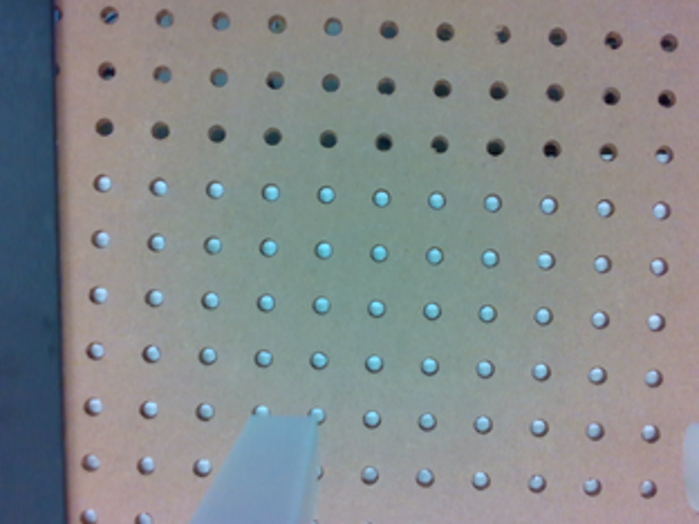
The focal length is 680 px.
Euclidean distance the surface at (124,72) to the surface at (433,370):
7.7 inches
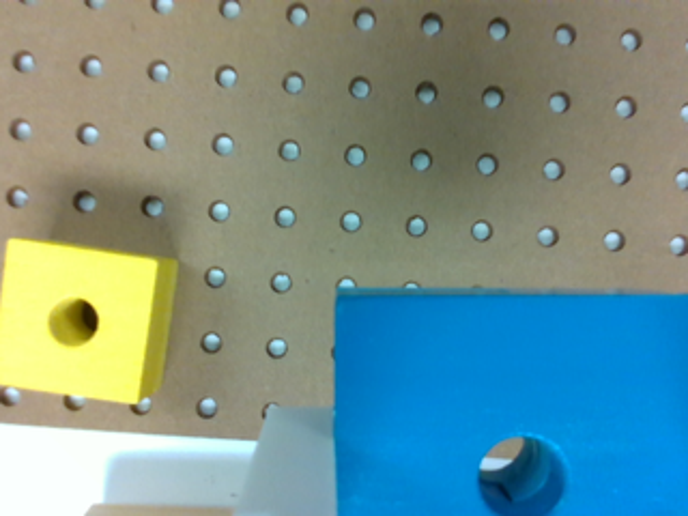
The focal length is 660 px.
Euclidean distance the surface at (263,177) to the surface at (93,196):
2.6 inches
